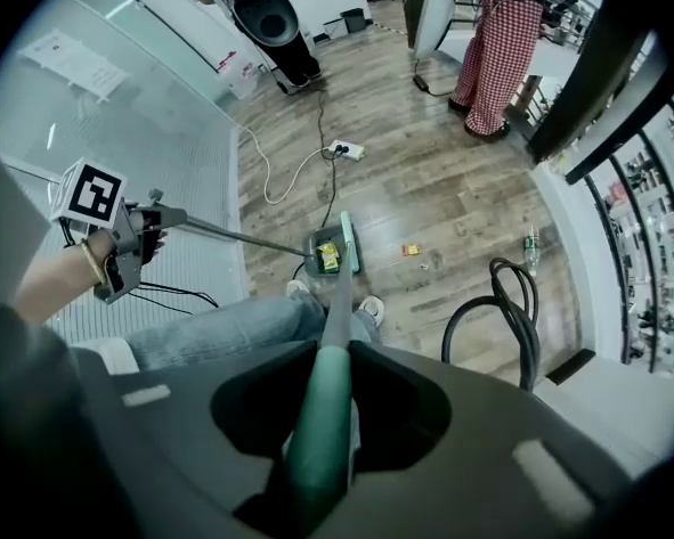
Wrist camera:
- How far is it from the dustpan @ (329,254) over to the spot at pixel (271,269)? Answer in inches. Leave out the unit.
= 15
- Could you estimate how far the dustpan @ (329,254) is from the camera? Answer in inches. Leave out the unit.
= 31
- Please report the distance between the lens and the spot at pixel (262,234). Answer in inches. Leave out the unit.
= 39
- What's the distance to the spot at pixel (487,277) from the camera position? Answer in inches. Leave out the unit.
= 23
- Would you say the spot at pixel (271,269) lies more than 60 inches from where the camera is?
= Nope
